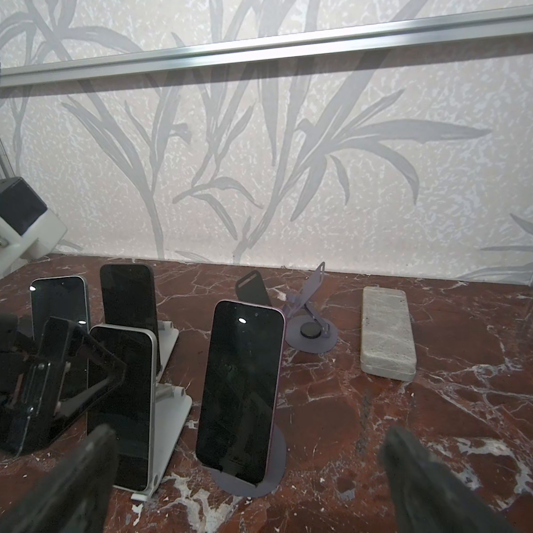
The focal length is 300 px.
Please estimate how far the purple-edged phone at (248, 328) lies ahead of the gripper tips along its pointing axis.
163 mm
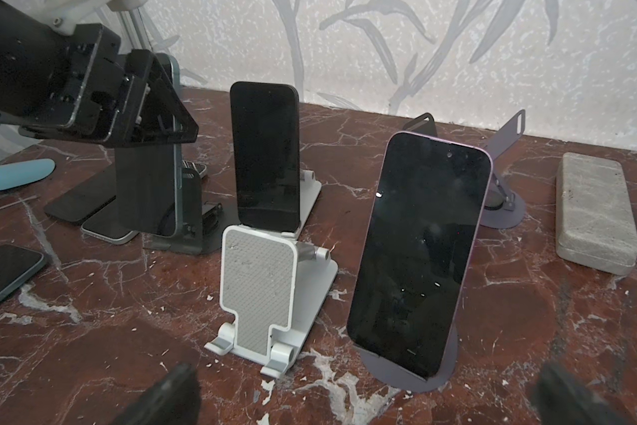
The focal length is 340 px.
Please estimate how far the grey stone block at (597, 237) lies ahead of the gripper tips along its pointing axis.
212 mm
